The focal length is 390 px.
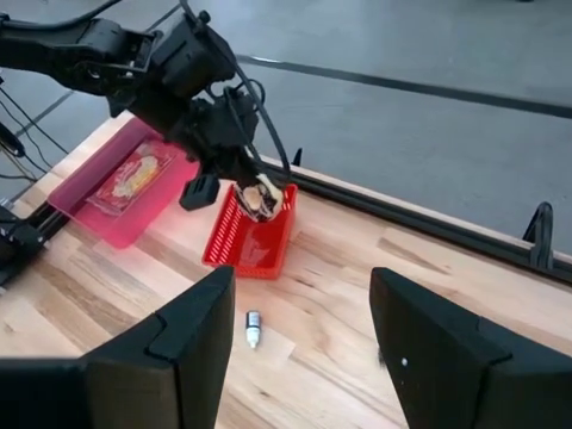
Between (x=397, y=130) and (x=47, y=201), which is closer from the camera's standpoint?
(x=47, y=201)

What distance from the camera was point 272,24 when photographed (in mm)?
2919

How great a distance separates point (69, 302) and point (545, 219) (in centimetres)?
70.9

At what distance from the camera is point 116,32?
39.8cm

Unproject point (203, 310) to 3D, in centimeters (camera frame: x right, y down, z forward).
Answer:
(-1.6, 1.9, 7.6)

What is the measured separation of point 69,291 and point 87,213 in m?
0.160

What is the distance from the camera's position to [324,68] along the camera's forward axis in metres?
2.401

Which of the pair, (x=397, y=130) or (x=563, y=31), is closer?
(x=397, y=130)

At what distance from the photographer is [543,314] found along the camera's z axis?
47.2 centimetres

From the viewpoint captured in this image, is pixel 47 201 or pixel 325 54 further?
pixel 325 54

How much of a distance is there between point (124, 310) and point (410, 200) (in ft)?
4.328

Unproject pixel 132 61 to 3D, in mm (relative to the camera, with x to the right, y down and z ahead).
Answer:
(-163, -163, 404)

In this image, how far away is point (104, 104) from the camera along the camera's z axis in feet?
9.064

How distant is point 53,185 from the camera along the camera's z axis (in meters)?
0.818

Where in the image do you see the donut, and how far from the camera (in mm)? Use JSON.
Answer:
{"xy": [265, 199], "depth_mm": 551}

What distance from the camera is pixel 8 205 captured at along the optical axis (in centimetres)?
80.0

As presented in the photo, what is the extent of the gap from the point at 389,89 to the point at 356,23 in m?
0.809

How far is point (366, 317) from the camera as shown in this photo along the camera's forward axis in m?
0.512
